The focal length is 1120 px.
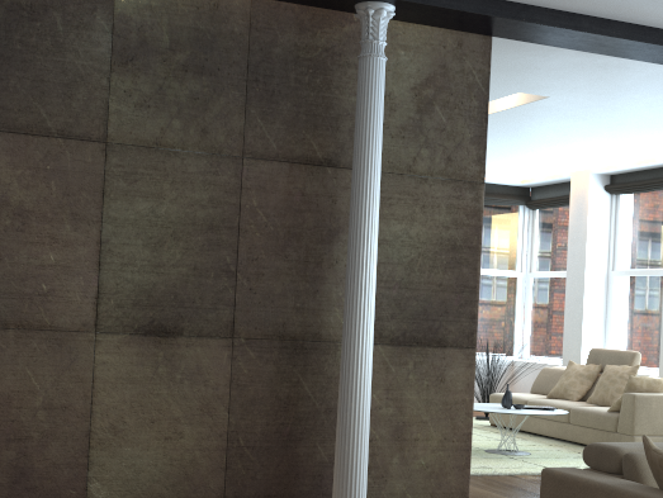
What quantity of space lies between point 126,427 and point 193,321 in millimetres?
672

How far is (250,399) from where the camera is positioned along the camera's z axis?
6.24m

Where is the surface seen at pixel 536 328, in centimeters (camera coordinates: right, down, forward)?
(272, 106, 1482)

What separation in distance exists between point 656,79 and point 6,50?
4692 millimetres

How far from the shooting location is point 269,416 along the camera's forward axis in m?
6.28

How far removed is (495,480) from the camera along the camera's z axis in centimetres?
818

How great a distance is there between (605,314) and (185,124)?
845 centimetres

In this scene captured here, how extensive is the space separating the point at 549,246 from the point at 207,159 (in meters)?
9.28

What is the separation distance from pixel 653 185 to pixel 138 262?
8112mm

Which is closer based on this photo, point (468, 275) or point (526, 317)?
point (468, 275)

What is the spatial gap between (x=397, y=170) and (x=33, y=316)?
7.33 feet

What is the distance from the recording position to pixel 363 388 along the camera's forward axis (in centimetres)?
616

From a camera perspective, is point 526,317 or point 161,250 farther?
point 526,317

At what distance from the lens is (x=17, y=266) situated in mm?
5796

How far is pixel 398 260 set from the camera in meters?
6.60

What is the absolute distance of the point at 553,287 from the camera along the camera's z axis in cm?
1453

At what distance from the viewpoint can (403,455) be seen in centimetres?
658

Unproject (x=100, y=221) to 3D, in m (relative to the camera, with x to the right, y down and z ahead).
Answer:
(-1.22, -0.15, 5.96)

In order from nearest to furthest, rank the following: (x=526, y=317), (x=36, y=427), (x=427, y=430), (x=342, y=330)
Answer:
(x=36, y=427)
(x=342, y=330)
(x=427, y=430)
(x=526, y=317)

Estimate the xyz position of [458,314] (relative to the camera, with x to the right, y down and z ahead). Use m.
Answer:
(0.76, 0.40, 6.74)

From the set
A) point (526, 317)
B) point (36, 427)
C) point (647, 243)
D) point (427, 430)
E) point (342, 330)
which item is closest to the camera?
point (36, 427)

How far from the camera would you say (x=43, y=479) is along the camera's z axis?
19.1 ft

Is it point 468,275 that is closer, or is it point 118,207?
point 118,207
